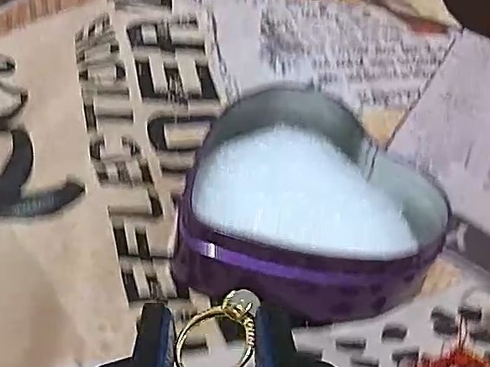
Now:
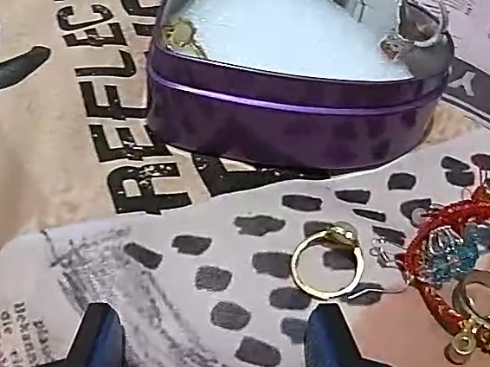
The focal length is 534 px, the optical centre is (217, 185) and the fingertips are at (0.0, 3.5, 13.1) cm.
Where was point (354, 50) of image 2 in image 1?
[363, 215]
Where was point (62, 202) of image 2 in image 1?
[96, 341]
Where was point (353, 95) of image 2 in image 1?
[360, 265]
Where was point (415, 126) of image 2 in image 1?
[412, 283]
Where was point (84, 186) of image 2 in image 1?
[115, 328]
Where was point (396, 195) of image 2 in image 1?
[389, 344]
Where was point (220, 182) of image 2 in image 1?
[234, 327]
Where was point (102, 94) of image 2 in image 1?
[132, 238]
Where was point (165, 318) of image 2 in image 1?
out of view
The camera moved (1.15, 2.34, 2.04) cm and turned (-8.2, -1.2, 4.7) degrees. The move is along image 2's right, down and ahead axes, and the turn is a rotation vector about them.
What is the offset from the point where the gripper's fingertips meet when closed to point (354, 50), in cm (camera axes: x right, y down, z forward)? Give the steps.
Same point in image 1: (363, 215)
Lens distortion: small
With the camera's turn undone = (363, 215) rotated by (8.2, 1.2, -4.7) degrees = (375, 126)
Disparity in y = 126 - 50 = 76 px
Pixels from centre = 126 - 185 = -59 px
Depth = (focal length * move down - pixels from centre * move ahead) / disparity = (534 * 2.34 - (-59) * 2.04) / 76 = (1249.56 - (-120.36)) / 76 = 1369.92 / 76 = 18.0 cm
Right of the camera ~ 4.9 cm
Down from the camera ~ -4.8 cm
From the fingertips = (right, down, depth) - fingertips = (4.9, -4.8, 18.0) - (0.0, 3.5, 13.1) = (4.9, -8.3, 4.9) cm
Between the fingers? no
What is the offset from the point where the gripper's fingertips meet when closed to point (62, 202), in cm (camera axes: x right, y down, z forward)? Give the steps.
Same point in image 1: (96, 341)
Lens distortion: too large to triangulate
Estimated depth ~ 13.9 cm
Right of the camera = (x - centre x) * depth / focal length = (62 - 217) * 13.9 / 534 = -4.0 cm
Down from the camera = (y - centre y) * depth / focal length = (202 - 185) * 13.9 / 534 = 0.4 cm
From the fingertips = (right, down, depth) - fingertips = (-4.0, 0.4, 13.9) - (0.0, 3.5, 13.1) = (-4.0, -3.1, 0.8) cm
Between the fingers? no
